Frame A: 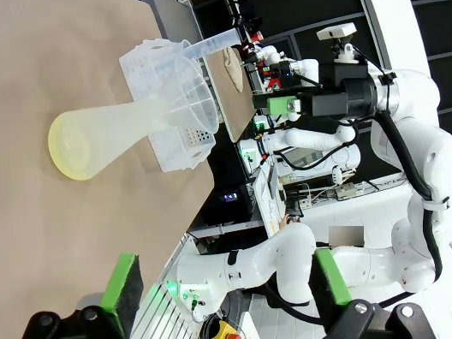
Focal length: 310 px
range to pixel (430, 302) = 7 feet
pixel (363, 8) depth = 12 feet
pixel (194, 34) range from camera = 14 feet
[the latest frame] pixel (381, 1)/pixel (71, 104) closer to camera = Pixel (71, 104)
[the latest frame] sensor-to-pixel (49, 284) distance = 1 foot
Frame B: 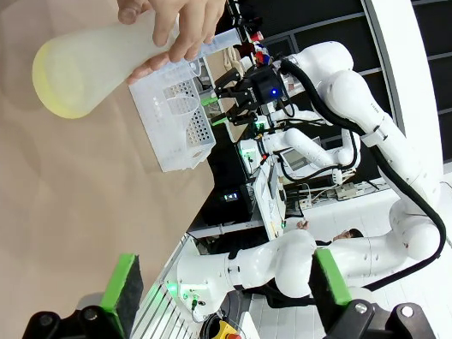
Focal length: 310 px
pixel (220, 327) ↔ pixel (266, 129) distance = 6 feet
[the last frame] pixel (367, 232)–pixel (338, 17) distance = 10 feet
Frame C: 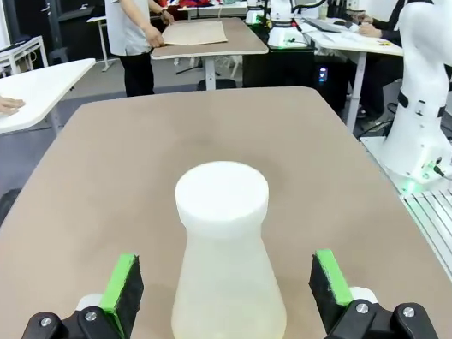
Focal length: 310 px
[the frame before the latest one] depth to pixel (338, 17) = 12 feet
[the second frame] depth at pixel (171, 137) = 2 feet
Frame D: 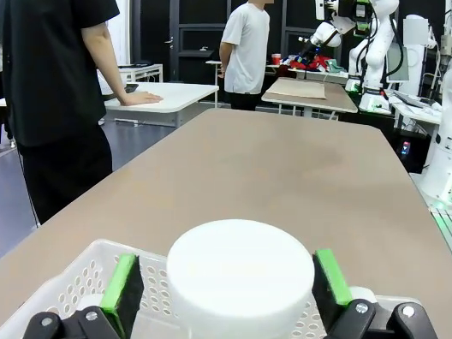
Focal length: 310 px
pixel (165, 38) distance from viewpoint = 16 feet
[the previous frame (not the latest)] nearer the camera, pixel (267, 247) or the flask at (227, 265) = The flask at (227, 265)
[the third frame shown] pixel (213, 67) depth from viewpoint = 5 feet
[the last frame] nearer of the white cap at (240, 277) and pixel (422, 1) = The white cap at (240, 277)
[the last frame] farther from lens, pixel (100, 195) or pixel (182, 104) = Pixel (182, 104)
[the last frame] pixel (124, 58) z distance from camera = 17 feet
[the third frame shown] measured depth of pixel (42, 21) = 13 feet
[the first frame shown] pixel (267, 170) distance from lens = 8 feet
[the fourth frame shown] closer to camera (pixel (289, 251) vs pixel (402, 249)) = Pixel (289, 251)
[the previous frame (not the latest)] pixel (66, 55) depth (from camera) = 12 feet
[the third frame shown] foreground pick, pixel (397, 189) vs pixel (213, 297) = Pixel (213, 297)
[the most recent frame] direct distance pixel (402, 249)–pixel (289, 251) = 1 foot
